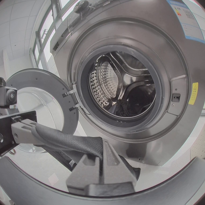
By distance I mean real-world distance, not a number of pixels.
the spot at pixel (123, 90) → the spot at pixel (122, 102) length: 13.2 centimetres
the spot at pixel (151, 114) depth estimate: 18.5 centimetres
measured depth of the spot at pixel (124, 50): 14.0 centimetres
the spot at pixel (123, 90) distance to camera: 49.0 centimetres
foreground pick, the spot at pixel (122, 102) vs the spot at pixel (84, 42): The spot at pixel (84, 42)
